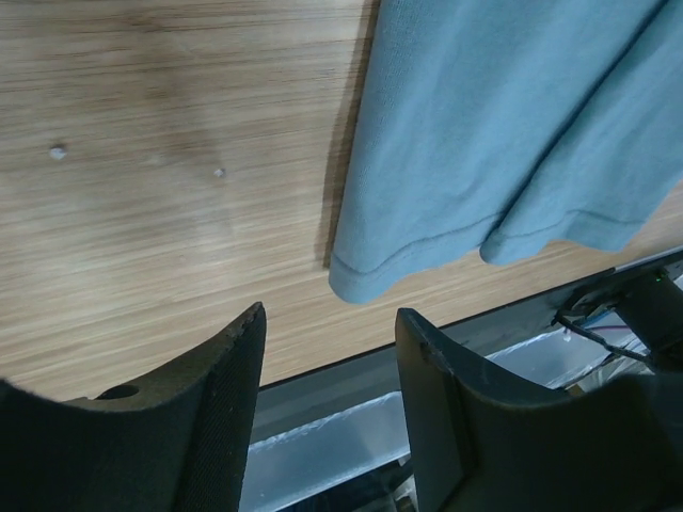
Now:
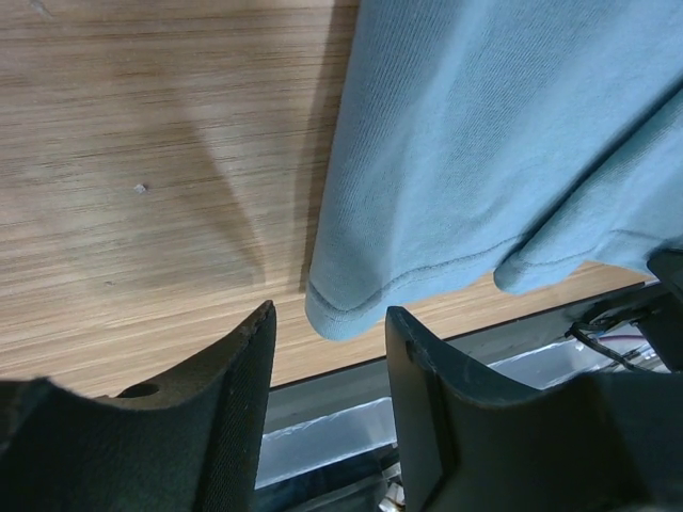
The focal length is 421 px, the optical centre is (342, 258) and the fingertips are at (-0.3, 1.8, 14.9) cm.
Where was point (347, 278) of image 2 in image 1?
[365, 245]
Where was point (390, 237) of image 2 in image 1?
[396, 208]
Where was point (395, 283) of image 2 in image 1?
[401, 252]
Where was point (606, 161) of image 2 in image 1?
[556, 145]
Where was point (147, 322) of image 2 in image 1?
[203, 297]
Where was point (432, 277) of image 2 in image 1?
[430, 249]
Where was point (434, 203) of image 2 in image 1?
[428, 182]
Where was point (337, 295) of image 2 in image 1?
[357, 259]
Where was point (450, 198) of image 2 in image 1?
[440, 178]
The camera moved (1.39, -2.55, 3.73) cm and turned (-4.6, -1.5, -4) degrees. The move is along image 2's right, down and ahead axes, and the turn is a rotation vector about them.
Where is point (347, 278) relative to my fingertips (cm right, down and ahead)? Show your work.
Same point in image 1: (365, 245)
Lens distortion: small
Without the rotation = (365, 245) rotated by (4.6, 1.5, 4) degrees = (378, 213)
Shift in y = 213 - 278 = -65 px
Pixels from centre = 213 - 258 = -45 px
Depth = (focal length * move down - pixels from centre * move ahead) / shift = (421 * (-2.55) - (-45) * 3.73) / (-65) = (-1073.55 - (-167.85)) / (-65) = -905.7 / (-65) = 13.9 cm
Right of the camera = (x - centre x) * depth / focal length = (347 - 342) * 13.9 / 421 = 0.2 cm
Down from the camera = (y - centre y) * depth / focal length = (278 - 258) * 13.9 / 421 = 0.7 cm
Offset = (right, down, depth) - fingertips = (0.2, 0.7, 13.9) - (-0.3, 1.8, 14.9) = (0.5, -1.1, -1.0) cm
Would the fingertips close on that exact spot? maybe
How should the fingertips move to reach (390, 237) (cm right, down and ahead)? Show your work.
Same point in image 1: (396, 208)
Lens distortion: small
Without the rotation = (396, 208) rotated by (4.6, 1.5, 4) degrees = (413, 177)
Shift in y = 177 - 237 = -60 px
Pixels from centre = 177 - 258 = -81 px
Depth = (focal length * move down - pixels from centre * move ahead) / shift = (421 * (-2.55) - (-81) * 3.73) / (-60) = (-1073.55 - (-302.13)) / (-60) = -771.42 / (-60) = 12.9 cm
Right of the camera = (x - centre x) * depth / focal length = (390 - 342) * 12.9 / 421 = 1.5 cm
Down from the camera = (y - centre y) * depth / focal length = (237 - 258) * 12.9 / 421 = -0.6 cm
Offset = (right, down, depth) - fingertips = (1.5, -0.6, 12.9) - (-0.3, 1.8, 14.9) = (1.8, -2.4, -2.0) cm
Would the fingertips close on that exact spot? no
